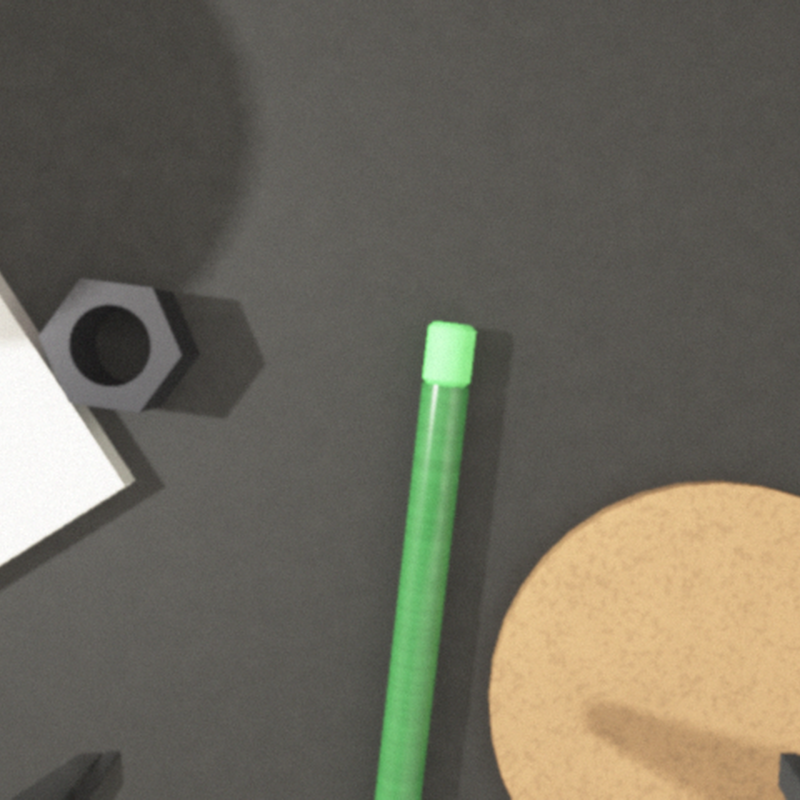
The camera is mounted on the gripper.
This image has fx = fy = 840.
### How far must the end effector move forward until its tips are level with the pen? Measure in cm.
6.2

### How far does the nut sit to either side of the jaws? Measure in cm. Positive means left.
7.8

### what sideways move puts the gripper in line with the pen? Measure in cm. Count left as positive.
0.5

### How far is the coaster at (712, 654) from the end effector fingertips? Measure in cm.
8.9

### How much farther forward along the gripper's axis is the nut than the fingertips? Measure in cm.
6.9

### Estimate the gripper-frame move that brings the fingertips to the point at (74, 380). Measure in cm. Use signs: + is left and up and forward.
7.7, 4.5, 6.2

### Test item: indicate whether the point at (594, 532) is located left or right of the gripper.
right

